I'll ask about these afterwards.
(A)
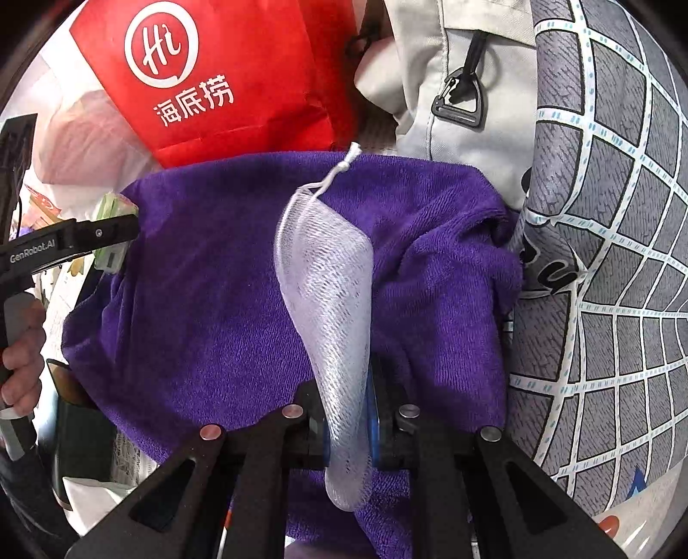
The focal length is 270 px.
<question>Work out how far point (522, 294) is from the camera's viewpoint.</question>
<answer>4.1 inches</answer>
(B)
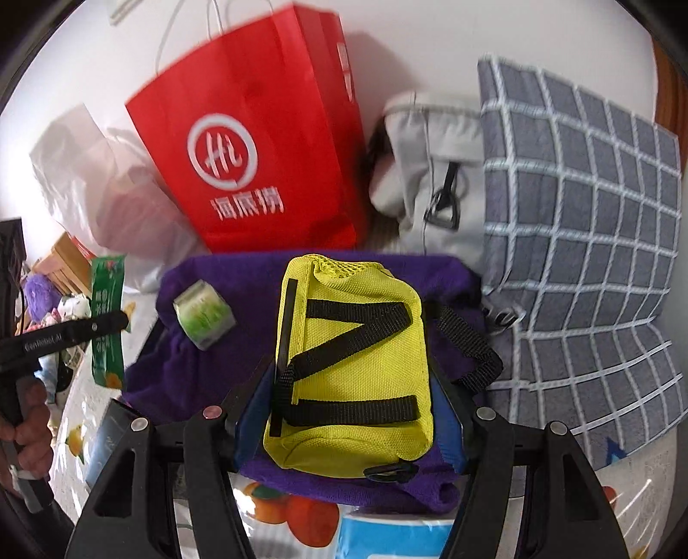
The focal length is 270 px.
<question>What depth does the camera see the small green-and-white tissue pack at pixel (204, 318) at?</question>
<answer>9.9 inches</answer>
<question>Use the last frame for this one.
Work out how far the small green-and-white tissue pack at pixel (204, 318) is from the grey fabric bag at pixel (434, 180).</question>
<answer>10.5 inches</answer>
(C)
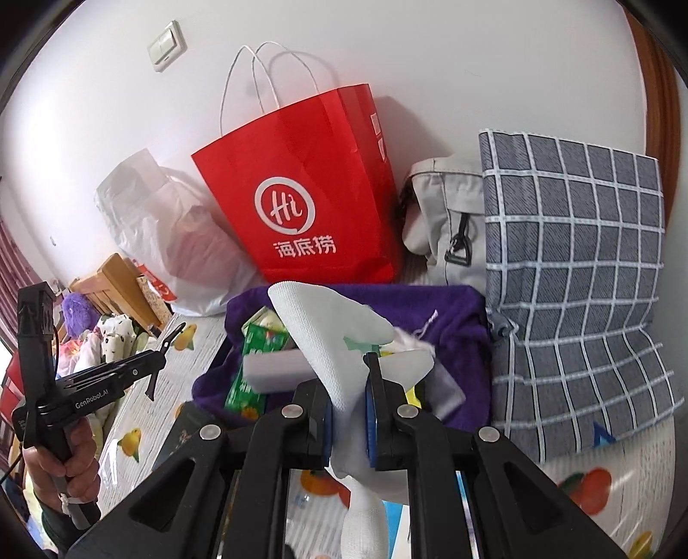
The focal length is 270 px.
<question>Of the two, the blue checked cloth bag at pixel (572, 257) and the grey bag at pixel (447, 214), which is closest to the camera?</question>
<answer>the blue checked cloth bag</answer>
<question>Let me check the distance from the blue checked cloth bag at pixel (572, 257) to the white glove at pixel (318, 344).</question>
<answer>9.8 inches</answer>
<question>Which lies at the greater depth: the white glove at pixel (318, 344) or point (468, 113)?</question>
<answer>point (468, 113)</answer>
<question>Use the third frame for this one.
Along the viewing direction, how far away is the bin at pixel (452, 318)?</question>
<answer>10.8 inches</answer>
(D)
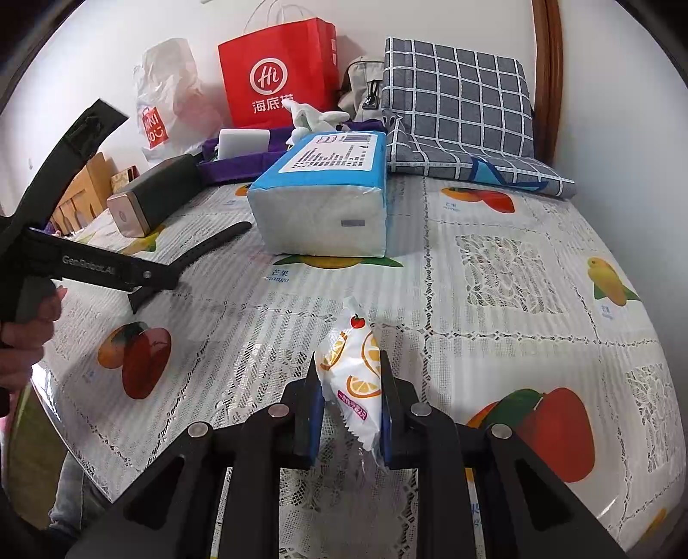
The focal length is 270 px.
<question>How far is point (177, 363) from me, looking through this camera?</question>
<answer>5.1 inches</answer>
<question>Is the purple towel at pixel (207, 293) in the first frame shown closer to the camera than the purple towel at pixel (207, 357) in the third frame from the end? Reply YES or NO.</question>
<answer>YES</answer>
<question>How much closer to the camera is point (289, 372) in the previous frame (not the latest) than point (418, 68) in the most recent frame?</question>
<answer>1.9 inches</answer>
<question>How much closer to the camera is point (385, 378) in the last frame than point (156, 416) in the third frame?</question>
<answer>9.3 inches</answer>
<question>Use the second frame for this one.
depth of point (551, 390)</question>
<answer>5.9 inches</answer>
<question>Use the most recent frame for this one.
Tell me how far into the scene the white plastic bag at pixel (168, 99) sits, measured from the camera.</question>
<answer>13.5 inches</answer>
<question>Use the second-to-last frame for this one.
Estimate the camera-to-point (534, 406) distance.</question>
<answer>7.3 inches</answer>
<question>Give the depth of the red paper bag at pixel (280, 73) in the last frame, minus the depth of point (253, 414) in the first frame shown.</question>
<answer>9.8 inches</answer>
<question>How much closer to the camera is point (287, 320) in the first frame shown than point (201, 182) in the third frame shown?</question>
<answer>11.8 inches</answer>
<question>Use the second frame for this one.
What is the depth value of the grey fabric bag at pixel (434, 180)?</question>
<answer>8.5 inches</answer>
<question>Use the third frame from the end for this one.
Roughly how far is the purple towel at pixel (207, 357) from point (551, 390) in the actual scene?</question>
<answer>12.7 inches</answer>
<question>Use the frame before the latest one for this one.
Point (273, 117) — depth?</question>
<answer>9.2 inches</answer>
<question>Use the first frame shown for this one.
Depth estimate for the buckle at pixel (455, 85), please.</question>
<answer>4.4 inches</answer>
